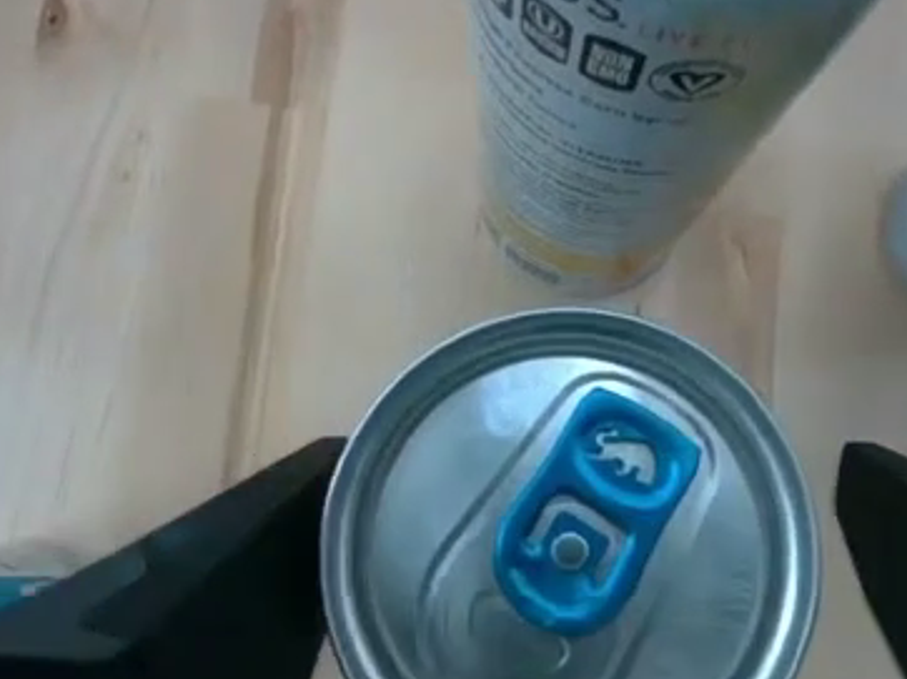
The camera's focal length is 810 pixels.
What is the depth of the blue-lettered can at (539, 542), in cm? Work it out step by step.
Physical size ≈ 5.1 cm
Edges: (324, 542), (818, 542)
Size in pixels = 818 - 324 = 494 px
Distance = focal length × physical size / size in pixels = 810 × 5.1 / 494 = 8.4 cm
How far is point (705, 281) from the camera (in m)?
0.225
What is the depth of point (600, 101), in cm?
10.2
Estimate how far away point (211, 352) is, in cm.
21.9
